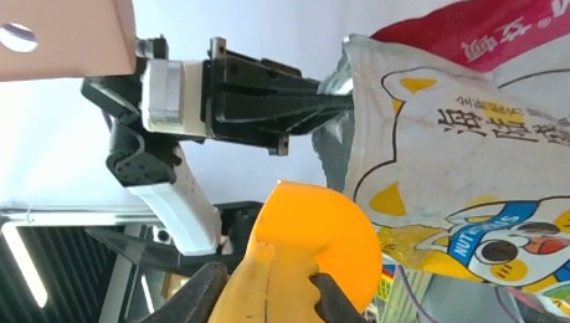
Judging from the image, how far is point column 296, row 316 from point column 380, row 196? (Unit: centimeters) Round it.
~18 cm
Point column 109, row 308 — depth? (Unit: centimeters) Round it.
~439 cm
is point column 409, row 209 behind point column 114, row 316 depth-wise
No
